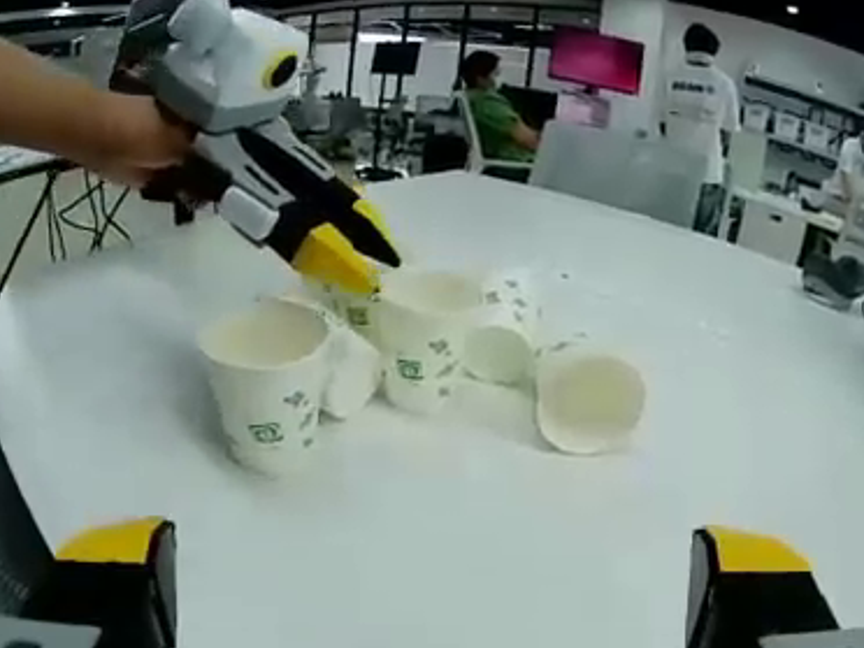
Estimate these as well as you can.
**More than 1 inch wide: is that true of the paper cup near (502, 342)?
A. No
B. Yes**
B

